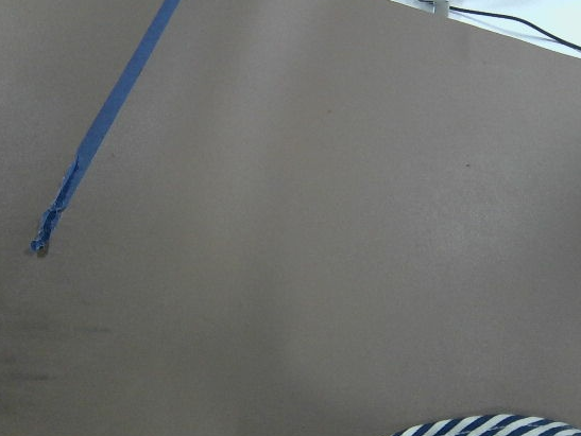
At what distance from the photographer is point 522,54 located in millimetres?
358

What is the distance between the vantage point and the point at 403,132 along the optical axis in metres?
0.309

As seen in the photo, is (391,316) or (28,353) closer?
(28,353)

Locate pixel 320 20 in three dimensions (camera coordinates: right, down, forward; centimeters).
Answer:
(2.0, -13.6, 34.4)

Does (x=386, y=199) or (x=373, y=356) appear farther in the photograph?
(x=386, y=199)

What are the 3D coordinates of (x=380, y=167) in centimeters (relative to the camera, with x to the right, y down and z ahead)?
(5.3, -3.0, 29.4)

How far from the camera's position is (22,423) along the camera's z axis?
0.674 ft

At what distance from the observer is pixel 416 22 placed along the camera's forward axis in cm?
35.7

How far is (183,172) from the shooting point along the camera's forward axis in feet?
0.898

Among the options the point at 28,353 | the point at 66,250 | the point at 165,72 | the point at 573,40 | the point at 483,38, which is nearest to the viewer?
the point at 28,353

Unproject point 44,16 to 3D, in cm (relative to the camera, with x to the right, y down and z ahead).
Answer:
(-15.5, -12.7, 31.2)

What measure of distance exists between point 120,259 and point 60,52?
0.144m

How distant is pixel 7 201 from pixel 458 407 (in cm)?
24.7

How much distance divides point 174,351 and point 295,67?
0.193 m

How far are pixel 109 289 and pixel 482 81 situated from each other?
27.2cm

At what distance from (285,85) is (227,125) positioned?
4.9cm

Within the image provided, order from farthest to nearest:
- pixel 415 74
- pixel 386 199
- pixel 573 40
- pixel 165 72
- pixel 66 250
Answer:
pixel 573 40, pixel 415 74, pixel 165 72, pixel 386 199, pixel 66 250

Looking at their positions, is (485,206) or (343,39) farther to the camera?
(343,39)

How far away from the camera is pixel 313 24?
341 millimetres

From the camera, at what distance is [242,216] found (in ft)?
0.872

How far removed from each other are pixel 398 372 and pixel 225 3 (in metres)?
0.261

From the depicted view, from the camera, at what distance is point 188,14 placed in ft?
1.083

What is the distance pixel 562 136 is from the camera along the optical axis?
1.068 ft
